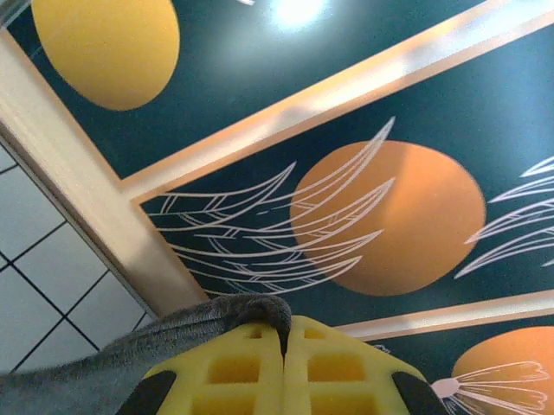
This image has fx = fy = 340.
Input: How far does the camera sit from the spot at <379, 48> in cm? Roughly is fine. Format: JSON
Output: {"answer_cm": 33}
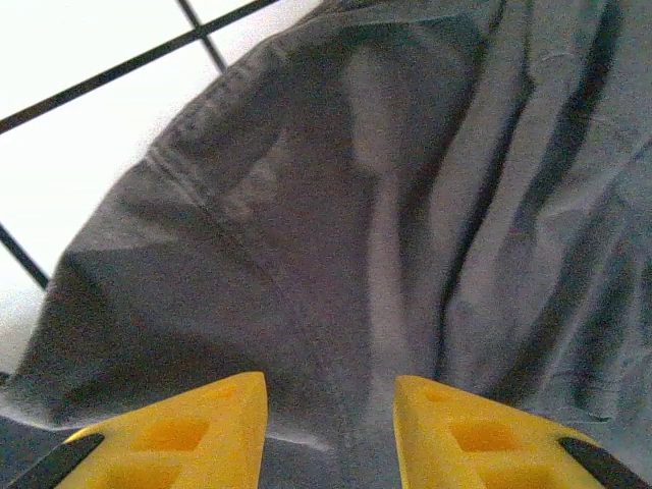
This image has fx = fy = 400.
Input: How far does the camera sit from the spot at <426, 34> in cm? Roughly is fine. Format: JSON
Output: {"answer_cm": 20}
